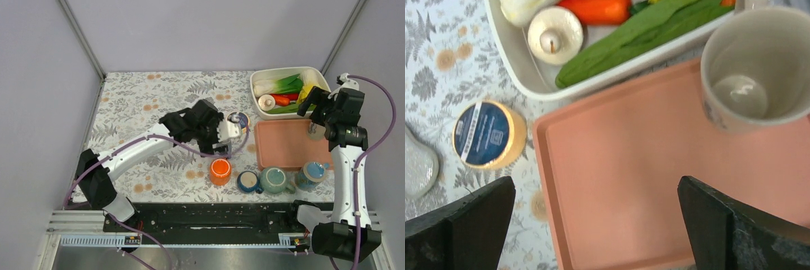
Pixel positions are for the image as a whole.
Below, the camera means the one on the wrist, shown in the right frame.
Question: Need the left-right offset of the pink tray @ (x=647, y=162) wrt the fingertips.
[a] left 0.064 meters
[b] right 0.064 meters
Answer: [b] right 0.064 meters

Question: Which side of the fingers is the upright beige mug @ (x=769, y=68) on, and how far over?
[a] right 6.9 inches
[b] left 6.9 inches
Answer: [a] right 6.9 inches

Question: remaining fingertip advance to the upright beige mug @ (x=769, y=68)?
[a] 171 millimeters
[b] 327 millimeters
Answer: [a] 171 millimeters

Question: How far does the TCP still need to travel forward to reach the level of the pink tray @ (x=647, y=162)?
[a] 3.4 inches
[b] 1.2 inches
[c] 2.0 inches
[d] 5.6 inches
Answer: [d] 5.6 inches

